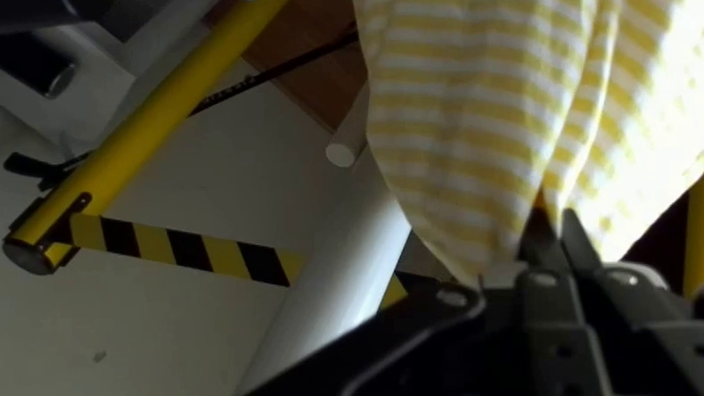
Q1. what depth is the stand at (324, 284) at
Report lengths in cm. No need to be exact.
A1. I'd estimate 28 centimetres.

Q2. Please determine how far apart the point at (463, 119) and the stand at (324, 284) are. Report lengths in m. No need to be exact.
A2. ~0.13 metres

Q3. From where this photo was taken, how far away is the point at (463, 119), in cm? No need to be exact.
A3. Roughly 16 centimetres.

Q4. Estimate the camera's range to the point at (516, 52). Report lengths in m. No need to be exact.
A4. Maybe 0.16 metres.

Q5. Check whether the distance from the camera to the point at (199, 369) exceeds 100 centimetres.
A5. yes

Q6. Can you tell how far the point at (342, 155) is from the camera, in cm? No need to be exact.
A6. Its depth is about 34 centimetres.

